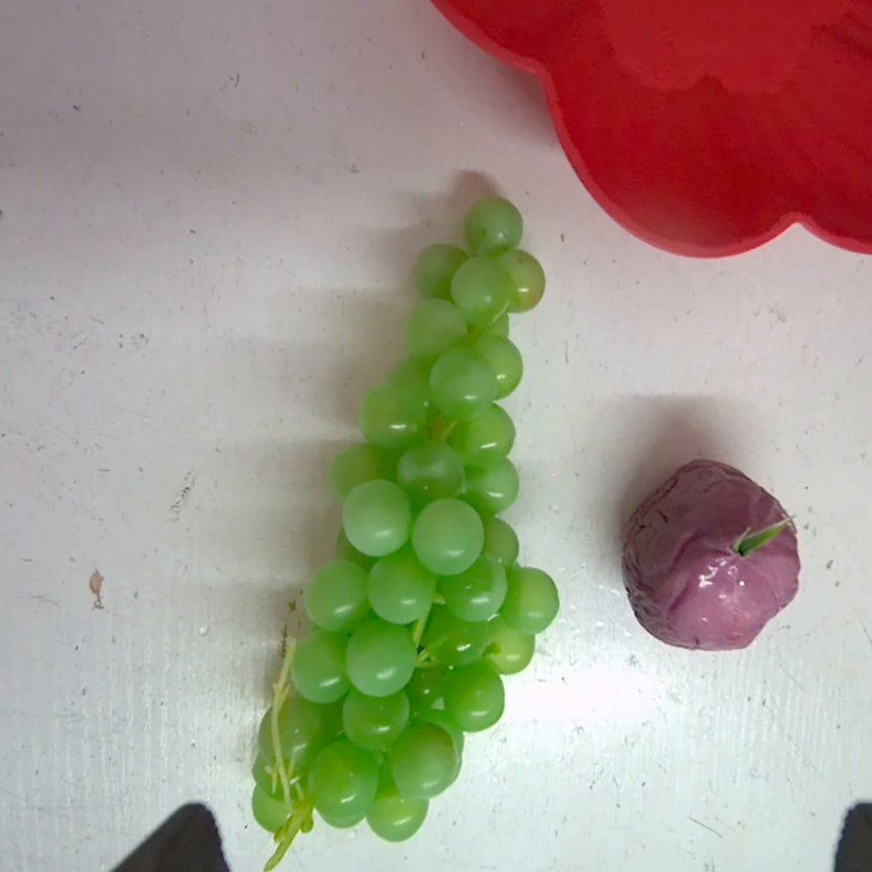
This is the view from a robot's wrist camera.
Would you say the wrinkled purple round fruit at x=708, y=543 is wider than 0.1 m? Write 1 for yes and 0 for no.
Answer: 0
Depth of the wrinkled purple round fruit at x=708, y=543 from the viewer? Round it.
Answer: 0.22 m
